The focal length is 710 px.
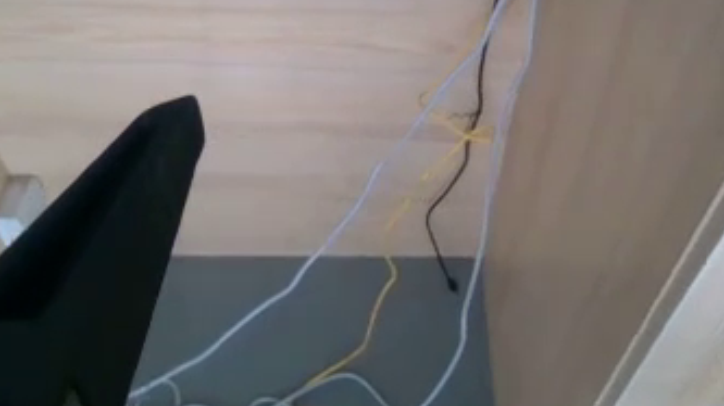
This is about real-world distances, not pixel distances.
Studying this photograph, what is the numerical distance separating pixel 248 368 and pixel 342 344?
5.79 inches

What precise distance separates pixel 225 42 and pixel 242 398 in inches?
21.21

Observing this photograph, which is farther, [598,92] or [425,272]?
[425,272]

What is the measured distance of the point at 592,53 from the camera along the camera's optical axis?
2.082ft

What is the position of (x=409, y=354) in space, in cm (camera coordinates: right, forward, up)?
(7.8, 114.3, -23.9)

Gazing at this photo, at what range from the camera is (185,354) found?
1.158 m

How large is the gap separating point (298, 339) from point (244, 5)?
1.791 ft

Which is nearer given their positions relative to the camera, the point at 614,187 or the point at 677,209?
the point at 677,209

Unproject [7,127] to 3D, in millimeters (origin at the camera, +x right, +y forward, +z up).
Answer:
(-500, 1050, 110)

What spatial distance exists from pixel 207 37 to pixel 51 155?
0.349 meters

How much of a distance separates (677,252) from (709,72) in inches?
4.97

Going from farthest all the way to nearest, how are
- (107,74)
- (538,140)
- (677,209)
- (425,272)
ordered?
(425,272) > (107,74) > (538,140) > (677,209)

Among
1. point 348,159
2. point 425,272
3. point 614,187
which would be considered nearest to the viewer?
point 614,187

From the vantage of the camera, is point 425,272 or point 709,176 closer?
point 709,176

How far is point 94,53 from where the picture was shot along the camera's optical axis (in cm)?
93.6

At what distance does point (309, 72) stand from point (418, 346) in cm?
47.8

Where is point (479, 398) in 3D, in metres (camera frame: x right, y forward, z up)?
(0.183, 1.108, -0.300)

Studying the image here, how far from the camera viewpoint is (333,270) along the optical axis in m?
1.227

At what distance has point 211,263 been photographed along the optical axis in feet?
4.092

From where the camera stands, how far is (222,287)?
1.220m

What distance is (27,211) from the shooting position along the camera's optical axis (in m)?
1.110

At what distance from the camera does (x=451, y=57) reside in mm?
915

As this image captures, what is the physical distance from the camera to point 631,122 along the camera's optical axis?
1.797ft
